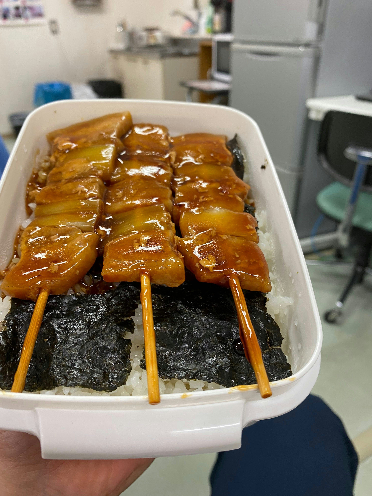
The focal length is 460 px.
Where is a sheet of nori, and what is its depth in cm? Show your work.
Pixel: (212, 336)
Opposite edges: (154, 316), (289, 365)
Apparent span = √((289 - 154)² + (365 - 316)²) = 144 px
Physical span ≈ 5.7 cm
Depth = focal length × physical span / apparent span = 460 × 5.7 / 144 = 18.2 cm
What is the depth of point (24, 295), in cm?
18.5
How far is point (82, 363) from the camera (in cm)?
17.2
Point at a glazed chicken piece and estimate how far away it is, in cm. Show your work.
Pixel: (225, 260)
Opposite edges: (177, 243), (268, 275)
Apparent span = √((268 - 177)² + (275 - 243)²) = 96 px
Physical span ≈ 4.1 cm
Depth = focal length × physical span / apparent span = 460 × 4.1 / 96 = 19.6 cm
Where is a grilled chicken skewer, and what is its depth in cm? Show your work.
Pixel: (142, 229)
Opposite edges: (138, 126), (152, 404)
Apparent span = √((152 - 138)² + (404 - 126)²) = 278 px
Physical span ≈ 12.9 cm
Depth = focal length × physical span / apparent span = 460 × 12.9 / 278 = 21.3 cm
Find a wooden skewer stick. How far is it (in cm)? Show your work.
Pixel: (150, 339)
Opposite edges: (144, 271), (155, 404)
Apparent span = √((155 - 144)² + (404 - 271)²) = 133 px
Physical span ≈ 4.8 cm
Depth = focal length × physical span / apparent span = 460 × 4.8 / 133 = 16.6 cm
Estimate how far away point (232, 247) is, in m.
0.197
